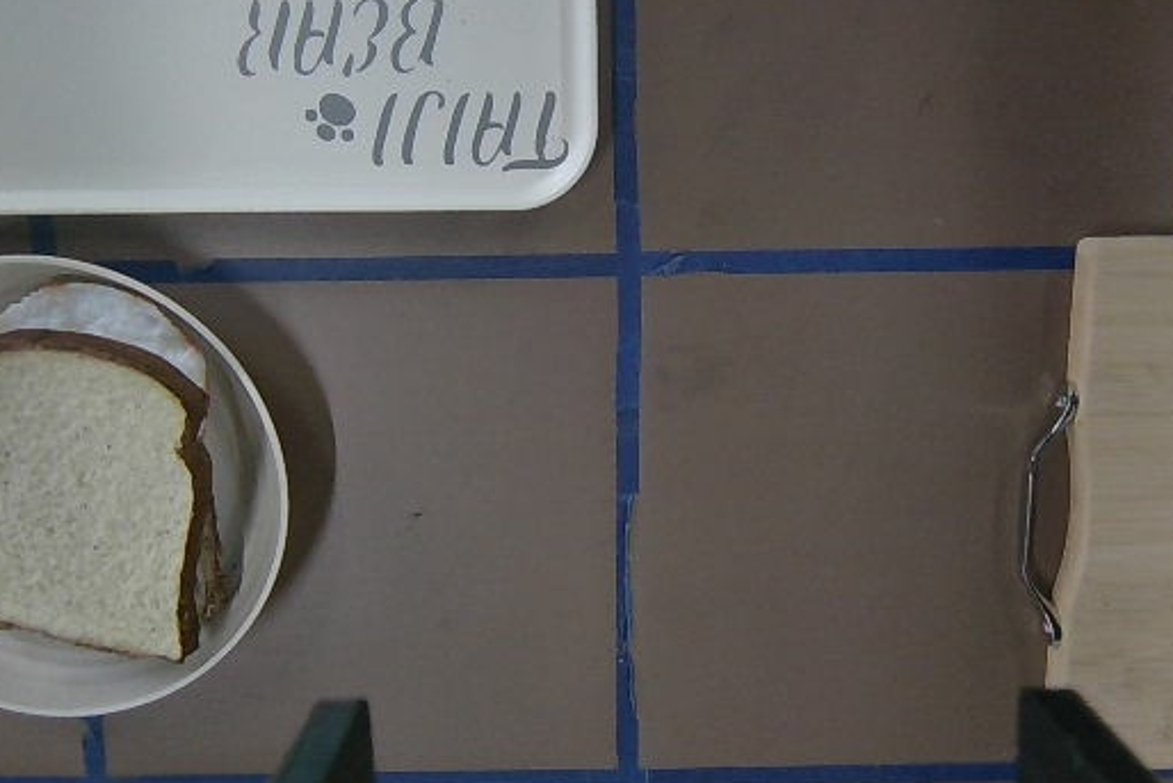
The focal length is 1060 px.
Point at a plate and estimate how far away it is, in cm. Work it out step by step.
Position in the image: (23, 672)
Edge pixels: (81, 263), (81, 715)
Span in the image = 715 - 263 = 452 px
Real span: about 19.6 cm
Distance from the camera = focal length * real span / span in the image = 1060 * 19.6 / 452 = 46.0 cm
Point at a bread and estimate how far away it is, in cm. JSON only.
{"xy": [74, 505], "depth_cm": 42.2}
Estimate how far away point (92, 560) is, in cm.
43.0
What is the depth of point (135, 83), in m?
0.43
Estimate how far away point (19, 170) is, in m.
0.44
